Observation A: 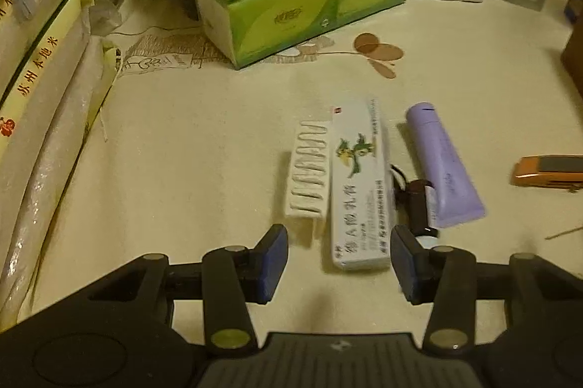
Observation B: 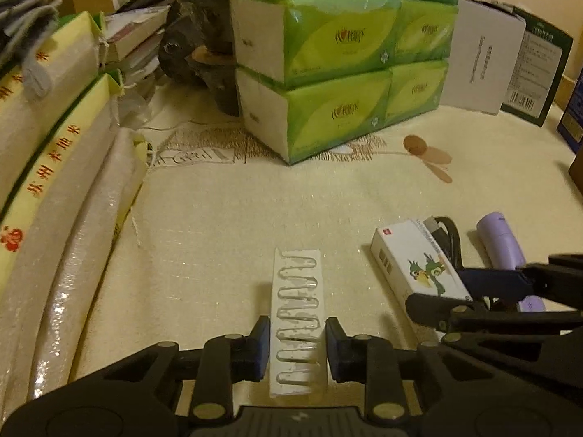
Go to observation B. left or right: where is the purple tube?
right
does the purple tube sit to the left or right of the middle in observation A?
right
